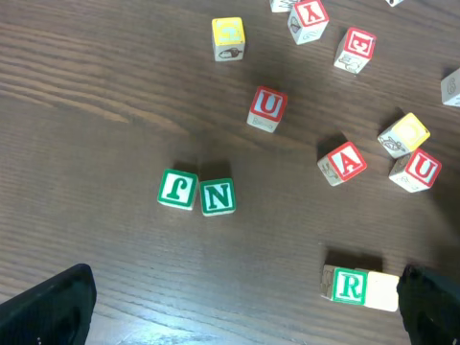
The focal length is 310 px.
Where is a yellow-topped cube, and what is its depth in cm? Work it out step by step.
Position in the image: (227, 34)
Opposite edges: (212, 40), (244, 38)
Apparent span = √((244 − 212)² + (40 − 38)²) = 32 px
True span ≈ 3.1 cm
Distance = focal length × true span ÷ apparent span = 310 × 3.1 ÷ 32 = 30.0 cm
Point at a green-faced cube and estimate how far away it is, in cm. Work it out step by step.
Position in the image: (178, 183)
Opposite edges: (174, 207), (181, 171)
Apparent span = √((181 − 174)² + (207 − 171)²) = 37 px
True span ≈ 3.2 cm
Distance = focal length × true span ÷ apparent span = 310 × 3.2 ÷ 37 = 26.8 cm
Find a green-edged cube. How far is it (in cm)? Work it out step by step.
Position in the image: (344, 282)
Opposite edges: (322, 281), (366, 289)
Apparent span = √((366 − 322)² + (289 − 281)²) = 45 px
True span ≈ 3.9 cm
Distance = focal length × true span ÷ apparent span = 310 × 3.9 ÷ 45 = 26.9 cm
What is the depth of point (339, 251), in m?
0.304
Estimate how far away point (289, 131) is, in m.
0.325
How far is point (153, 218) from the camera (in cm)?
29.5
